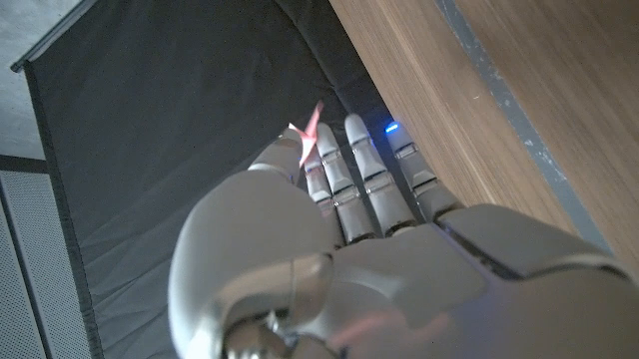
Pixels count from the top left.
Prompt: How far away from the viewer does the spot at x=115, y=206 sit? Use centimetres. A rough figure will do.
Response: roughly 56 cm

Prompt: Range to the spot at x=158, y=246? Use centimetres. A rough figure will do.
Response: roughly 52 cm

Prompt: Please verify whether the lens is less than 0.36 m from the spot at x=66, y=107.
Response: no

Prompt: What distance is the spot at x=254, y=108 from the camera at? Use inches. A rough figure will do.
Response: roughly 20 in

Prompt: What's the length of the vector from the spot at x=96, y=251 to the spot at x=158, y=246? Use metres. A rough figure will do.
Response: roughly 0.18 m

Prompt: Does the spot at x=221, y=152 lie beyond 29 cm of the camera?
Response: yes

